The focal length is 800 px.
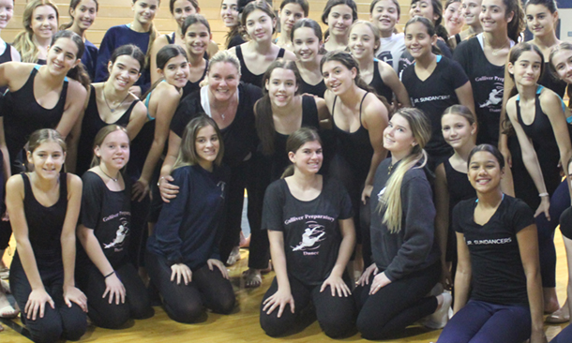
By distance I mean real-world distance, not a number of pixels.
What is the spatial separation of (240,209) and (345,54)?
1173 millimetres

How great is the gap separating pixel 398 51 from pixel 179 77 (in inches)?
56.0

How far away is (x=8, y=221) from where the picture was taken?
4.08 meters

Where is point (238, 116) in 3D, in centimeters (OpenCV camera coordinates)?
(-25, -29, 425)

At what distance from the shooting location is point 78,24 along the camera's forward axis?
15.8ft

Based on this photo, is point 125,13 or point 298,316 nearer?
point 298,316

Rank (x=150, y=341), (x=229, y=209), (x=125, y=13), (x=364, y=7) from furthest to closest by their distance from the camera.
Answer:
(x=364, y=7) → (x=125, y=13) → (x=229, y=209) → (x=150, y=341)

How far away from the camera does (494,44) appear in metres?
4.13

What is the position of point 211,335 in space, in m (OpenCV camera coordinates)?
(-0.34, 0.76, 3.78)

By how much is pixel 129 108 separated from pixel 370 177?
128 centimetres

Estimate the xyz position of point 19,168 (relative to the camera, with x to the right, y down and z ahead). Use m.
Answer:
(-1.35, -0.02, 4.19)

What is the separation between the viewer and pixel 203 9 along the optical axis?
14727 mm

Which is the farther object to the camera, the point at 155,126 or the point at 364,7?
the point at 364,7

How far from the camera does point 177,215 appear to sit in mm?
4040

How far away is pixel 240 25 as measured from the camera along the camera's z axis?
514cm

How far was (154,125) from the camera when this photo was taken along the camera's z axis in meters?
4.26

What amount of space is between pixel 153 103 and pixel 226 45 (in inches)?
49.7

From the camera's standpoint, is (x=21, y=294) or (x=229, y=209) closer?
(x=21, y=294)

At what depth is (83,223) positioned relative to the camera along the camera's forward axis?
3.84m

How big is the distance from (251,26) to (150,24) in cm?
82

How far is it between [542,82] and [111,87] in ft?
7.12

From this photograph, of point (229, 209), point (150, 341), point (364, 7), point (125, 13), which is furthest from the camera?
point (364, 7)

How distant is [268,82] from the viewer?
4.05 m
